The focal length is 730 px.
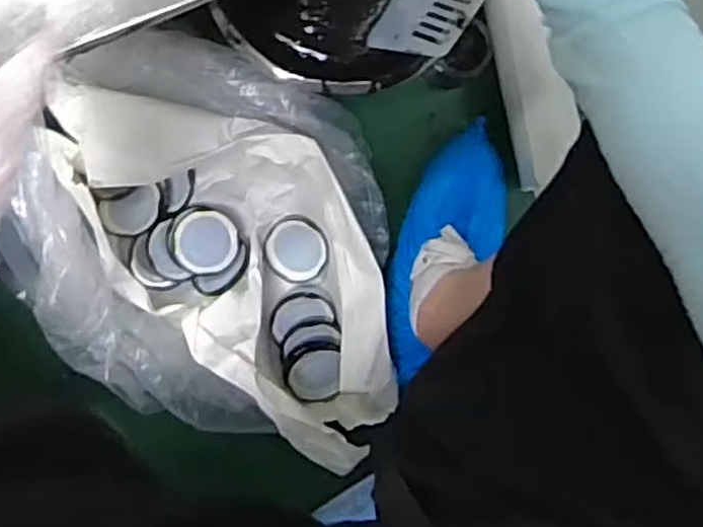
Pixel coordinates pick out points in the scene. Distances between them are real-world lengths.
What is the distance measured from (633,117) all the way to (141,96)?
17.15 inches

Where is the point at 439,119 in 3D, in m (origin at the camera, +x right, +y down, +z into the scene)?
(0.093, -0.155, 0.769)

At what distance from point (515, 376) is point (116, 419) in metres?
0.39

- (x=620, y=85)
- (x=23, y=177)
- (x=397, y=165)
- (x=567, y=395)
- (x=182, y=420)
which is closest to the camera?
(x=620, y=85)

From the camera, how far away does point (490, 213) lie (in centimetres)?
72.5

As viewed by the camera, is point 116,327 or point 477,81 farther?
point 477,81

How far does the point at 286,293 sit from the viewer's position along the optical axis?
0.74 m

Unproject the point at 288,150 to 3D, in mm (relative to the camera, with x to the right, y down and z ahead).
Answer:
(-59, -107, 675)

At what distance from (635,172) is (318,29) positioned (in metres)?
0.46

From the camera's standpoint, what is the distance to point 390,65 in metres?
0.71

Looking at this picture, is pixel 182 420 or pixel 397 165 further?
pixel 397 165

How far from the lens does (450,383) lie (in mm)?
524

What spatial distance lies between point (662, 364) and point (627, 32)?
0.21m

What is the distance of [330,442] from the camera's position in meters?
0.68

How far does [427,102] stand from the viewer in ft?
2.53

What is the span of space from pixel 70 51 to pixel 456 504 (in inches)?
14.85

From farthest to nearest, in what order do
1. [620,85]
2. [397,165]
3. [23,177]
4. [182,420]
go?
1. [397,165]
2. [182,420]
3. [23,177]
4. [620,85]

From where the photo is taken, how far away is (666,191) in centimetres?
34.1

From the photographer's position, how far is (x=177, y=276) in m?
0.72

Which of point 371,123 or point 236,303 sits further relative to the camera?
point 371,123

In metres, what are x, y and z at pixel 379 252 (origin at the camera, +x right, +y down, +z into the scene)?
(0.026, -0.013, 0.712)

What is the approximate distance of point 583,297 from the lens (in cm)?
45.4

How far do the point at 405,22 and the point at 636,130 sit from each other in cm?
41.5
